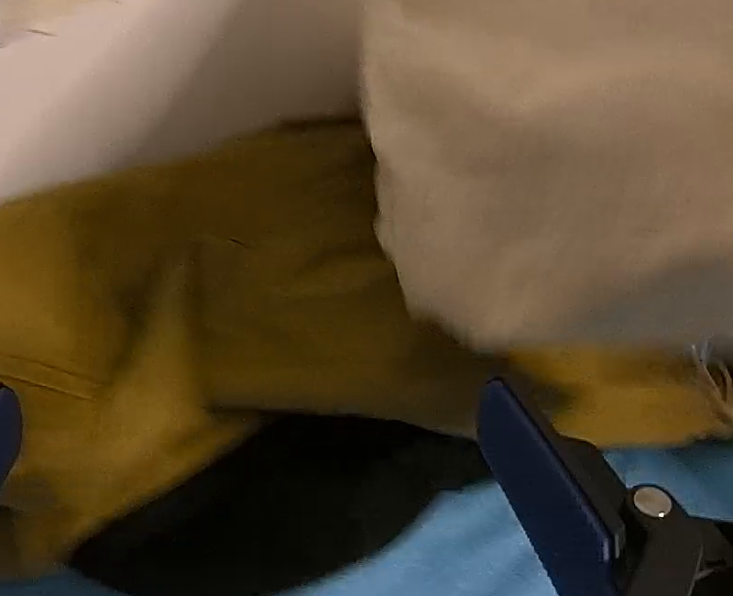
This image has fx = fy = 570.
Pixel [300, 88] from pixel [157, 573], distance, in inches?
Roughly 9.0 inches in a straight line.
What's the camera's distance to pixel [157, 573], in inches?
The depth is 6.1 inches.
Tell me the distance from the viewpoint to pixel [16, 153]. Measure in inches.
Maybe 7.3 inches.
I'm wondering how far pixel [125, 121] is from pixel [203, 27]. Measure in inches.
It comes to 2.1 inches.
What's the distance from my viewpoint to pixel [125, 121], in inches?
8.4 inches.
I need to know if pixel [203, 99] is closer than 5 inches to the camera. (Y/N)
N.
